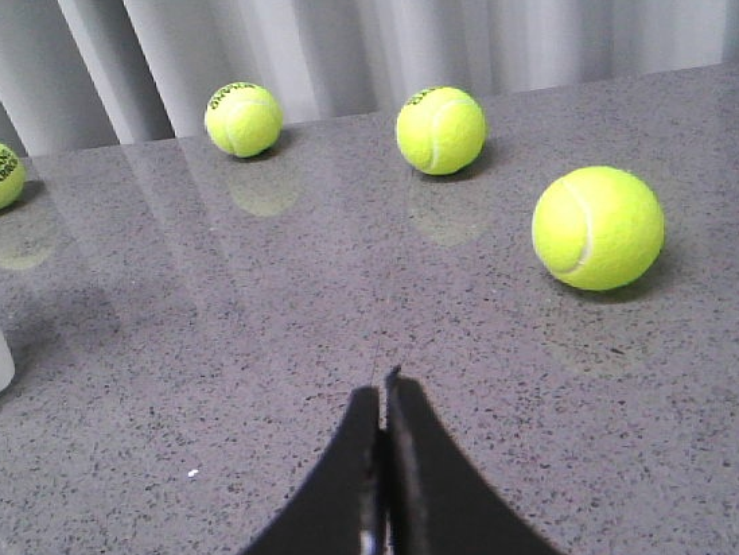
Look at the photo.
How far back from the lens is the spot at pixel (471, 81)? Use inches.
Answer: 25.9 in
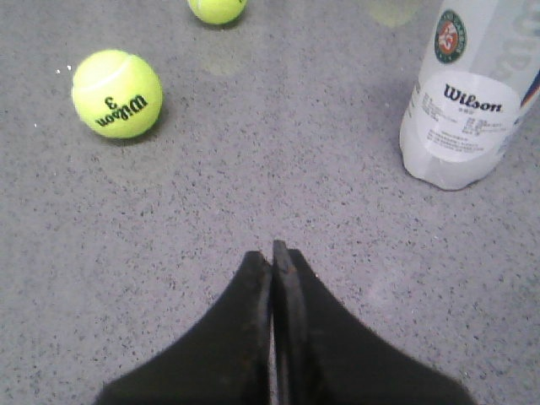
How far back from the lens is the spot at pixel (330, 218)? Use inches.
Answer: 11.9 in
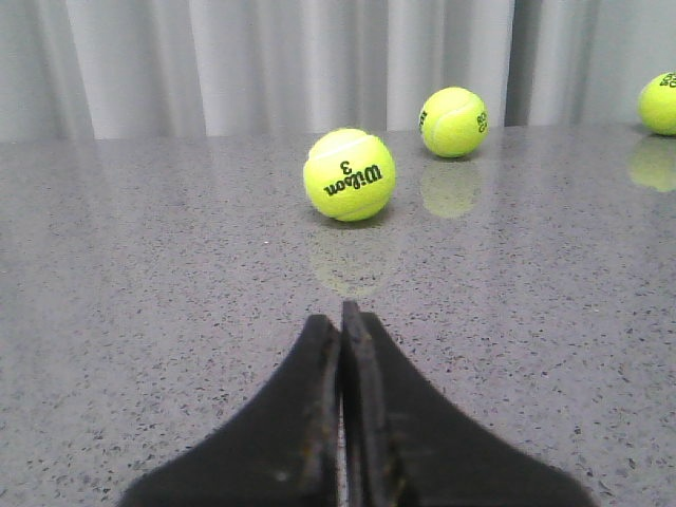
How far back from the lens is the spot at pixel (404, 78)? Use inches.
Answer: 24.5 in
